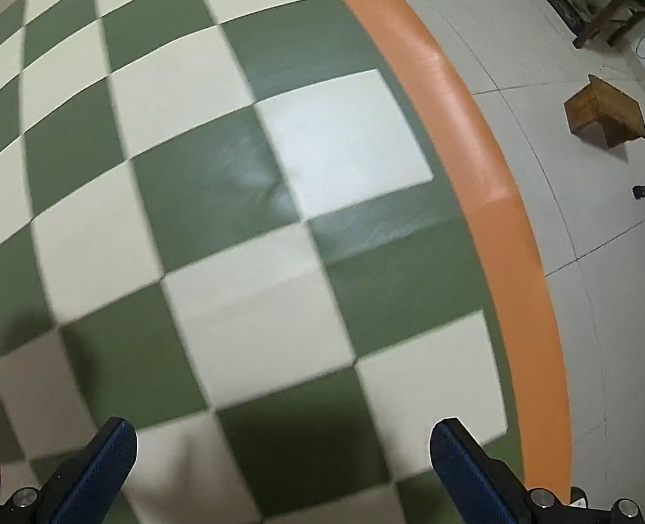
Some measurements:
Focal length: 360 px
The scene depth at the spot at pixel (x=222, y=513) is 0.144 m.
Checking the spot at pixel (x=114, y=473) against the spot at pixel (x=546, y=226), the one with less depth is the spot at pixel (x=114, y=473).
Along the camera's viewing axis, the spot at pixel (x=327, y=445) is 0.154 m out.
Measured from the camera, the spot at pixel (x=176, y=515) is 0.141 m away.
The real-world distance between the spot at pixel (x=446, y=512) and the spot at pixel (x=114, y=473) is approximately 0.167 m.
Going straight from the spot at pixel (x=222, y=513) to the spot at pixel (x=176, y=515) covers 0.027 m.
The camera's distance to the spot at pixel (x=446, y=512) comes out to 0.150 m.
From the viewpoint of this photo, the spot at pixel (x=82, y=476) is 0.060 m away.
